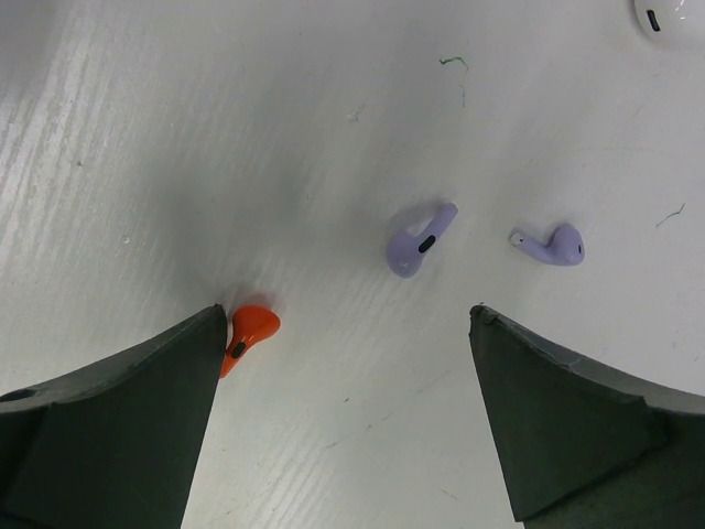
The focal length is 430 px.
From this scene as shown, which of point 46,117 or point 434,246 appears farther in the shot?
point 434,246

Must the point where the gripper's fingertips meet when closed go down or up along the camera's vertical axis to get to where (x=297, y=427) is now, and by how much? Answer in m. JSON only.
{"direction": "down", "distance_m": 0.051}

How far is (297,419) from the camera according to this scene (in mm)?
179

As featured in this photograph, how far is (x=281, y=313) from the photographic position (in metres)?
0.158

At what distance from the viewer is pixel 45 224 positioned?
0.410 ft

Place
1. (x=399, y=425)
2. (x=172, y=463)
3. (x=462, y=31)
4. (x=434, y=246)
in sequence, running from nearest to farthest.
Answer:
(x=172, y=463)
(x=462, y=31)
(x=434, y=246)
(x=399, y=425)

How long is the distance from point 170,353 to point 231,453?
0.301ft

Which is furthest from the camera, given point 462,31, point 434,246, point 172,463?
point 434,246

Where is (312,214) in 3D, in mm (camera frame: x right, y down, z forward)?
(-14, -18, 147)

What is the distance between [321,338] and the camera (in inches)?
6.60

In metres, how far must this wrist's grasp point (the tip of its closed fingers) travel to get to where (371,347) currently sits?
0.033

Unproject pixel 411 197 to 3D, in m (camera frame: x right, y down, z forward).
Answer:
(0.021, -0.025, 0.156)

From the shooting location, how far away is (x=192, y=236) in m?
0.138

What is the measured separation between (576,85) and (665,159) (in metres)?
0.062

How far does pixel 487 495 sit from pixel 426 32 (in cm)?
23.3

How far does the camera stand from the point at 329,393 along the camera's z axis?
17.9 centimetres

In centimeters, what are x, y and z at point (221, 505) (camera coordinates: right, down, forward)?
(-5.7, 10.4, 18.5)

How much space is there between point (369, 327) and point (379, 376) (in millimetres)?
25

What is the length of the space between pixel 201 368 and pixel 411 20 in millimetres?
124

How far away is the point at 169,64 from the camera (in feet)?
0.390

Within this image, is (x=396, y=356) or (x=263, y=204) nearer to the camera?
(x=263, y=204)

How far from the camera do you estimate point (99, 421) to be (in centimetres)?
7.5

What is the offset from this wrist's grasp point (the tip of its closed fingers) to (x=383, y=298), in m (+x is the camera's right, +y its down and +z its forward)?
(0.014, -0.004, 0.019)

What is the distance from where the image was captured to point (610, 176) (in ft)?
0.587

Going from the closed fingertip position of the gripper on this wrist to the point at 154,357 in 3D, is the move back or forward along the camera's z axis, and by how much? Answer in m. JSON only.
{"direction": "back", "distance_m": 0.052}

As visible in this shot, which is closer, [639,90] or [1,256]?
[1,256]

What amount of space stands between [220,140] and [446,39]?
7.9cm
